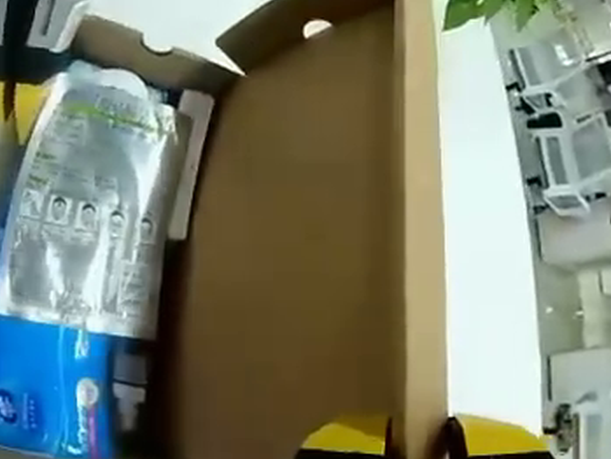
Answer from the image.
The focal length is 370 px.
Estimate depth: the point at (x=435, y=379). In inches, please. approximately 3.9 in
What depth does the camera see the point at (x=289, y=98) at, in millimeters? approximately 212 mm
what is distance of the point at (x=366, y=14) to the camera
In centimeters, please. approximately 19.5 cm
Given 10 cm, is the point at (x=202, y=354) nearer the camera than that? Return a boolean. false
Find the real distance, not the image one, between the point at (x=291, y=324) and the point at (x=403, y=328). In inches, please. approximately 2.8 in
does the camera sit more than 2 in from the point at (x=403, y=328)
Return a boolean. true
